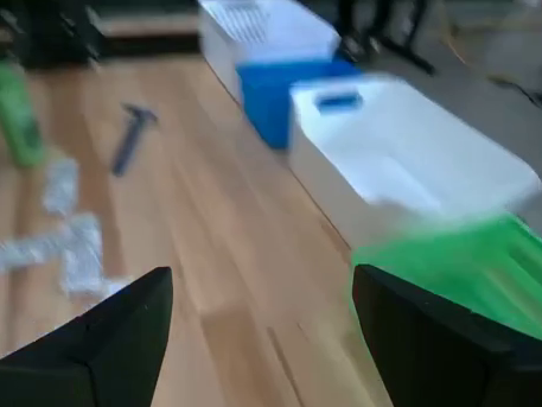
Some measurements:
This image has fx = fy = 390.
For the white bin at (400,171), what's the left/right correction for the gripper? Use cm. Answer: 17.6 cm to the right
How far to go forward till I'm level with the white bin at (400,171)? Use cm. Answer: 32.3 cm
